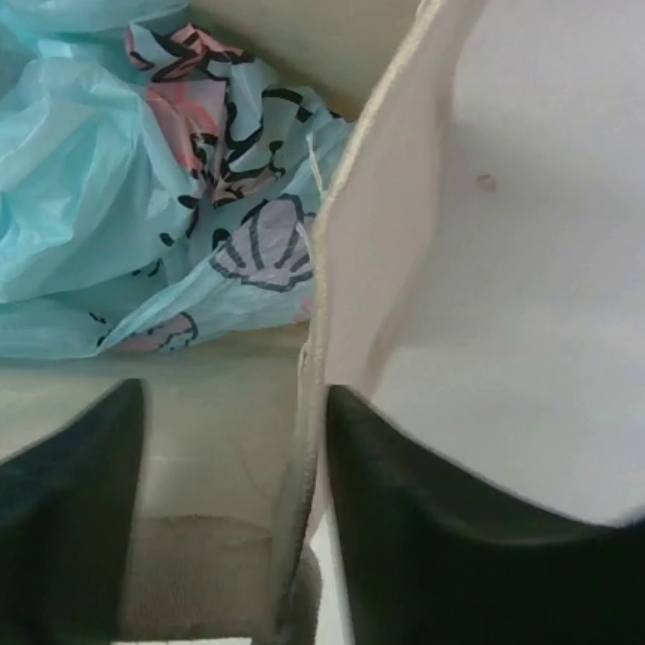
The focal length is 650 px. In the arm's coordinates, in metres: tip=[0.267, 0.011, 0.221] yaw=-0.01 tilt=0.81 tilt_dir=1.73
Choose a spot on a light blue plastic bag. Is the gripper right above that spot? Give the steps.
Light blue plastic bag: at (45, 184)
Where the gripper would land: (306, 317)
Gap right in the picture ≈ -0.070 m
Gap up in the picture ≈ 0.054 m
Picture right, in the arm's axes = (cos(yaw), sin(yaw)) = (cos(-0.01), sin(-0.01)) = (1.000, -0.010)
Picture up, in the arm's axes = (-sin(yaw), cos(yaw)) = (0.010, 1.000)
Move = gap right × picture right + gap up × picture up = -0.070 × (1.000, -0.010) + 0.054 × (0.010, 1.000) = (-0.069, 0.055) m
Target = tip + move = (0.267, 0.011) + (-0.069, 0.055) = (0.198, 0.066) m
Distance to move = √((-0.069)² + 0.055²) = 0.088 m
Lined up (within 0.02 m)? 0.088 ≥ 0.02, so no
